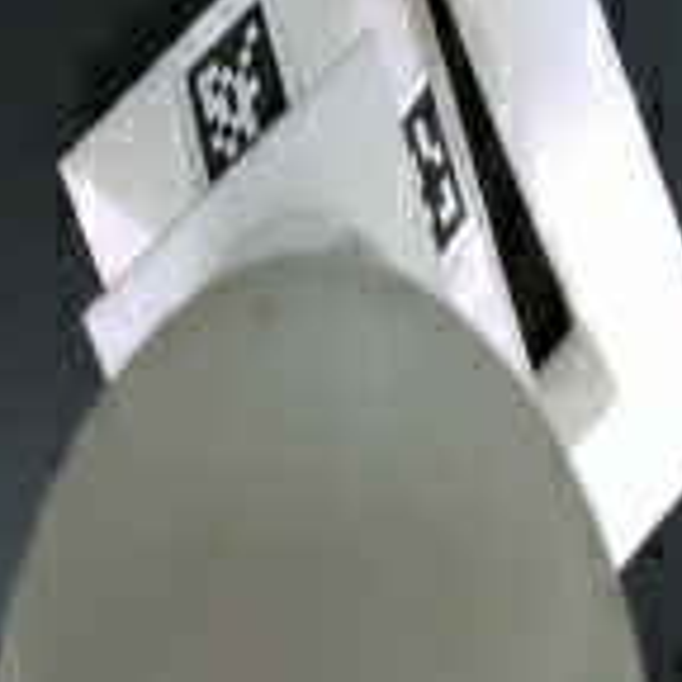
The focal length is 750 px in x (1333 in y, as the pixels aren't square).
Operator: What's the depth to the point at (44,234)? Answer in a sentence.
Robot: It's 181 millimeters away.
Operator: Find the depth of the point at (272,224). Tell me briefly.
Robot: Maybe 118 millimeters.
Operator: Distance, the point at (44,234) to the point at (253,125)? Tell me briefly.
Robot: Best guess: 60 millimeters.
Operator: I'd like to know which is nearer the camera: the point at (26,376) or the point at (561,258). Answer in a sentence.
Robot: The point at (561,258) is closer.
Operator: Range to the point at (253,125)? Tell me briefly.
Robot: About 158 millimeters from the camera.
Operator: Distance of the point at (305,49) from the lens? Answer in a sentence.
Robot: It's about 158 millimeters away.
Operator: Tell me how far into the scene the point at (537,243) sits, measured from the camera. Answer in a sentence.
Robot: The camera is 184 millimeters from the point at (537,243).
